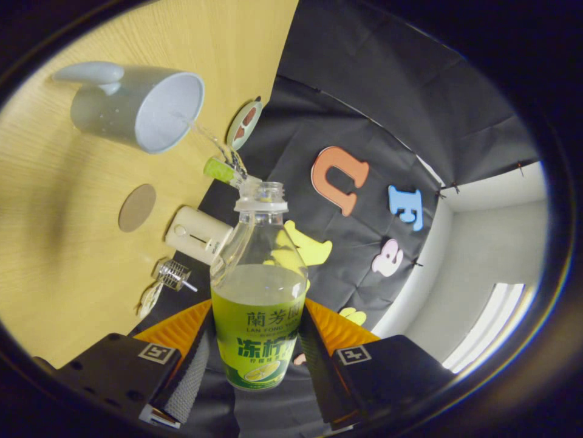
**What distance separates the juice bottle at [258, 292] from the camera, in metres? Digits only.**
0.09

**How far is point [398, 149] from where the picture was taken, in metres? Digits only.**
0.92

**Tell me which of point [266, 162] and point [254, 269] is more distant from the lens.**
point [266, 162]

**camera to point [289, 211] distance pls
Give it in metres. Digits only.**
0.82

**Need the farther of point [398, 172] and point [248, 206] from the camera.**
point [398, 172]

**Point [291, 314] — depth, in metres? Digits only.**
0.10

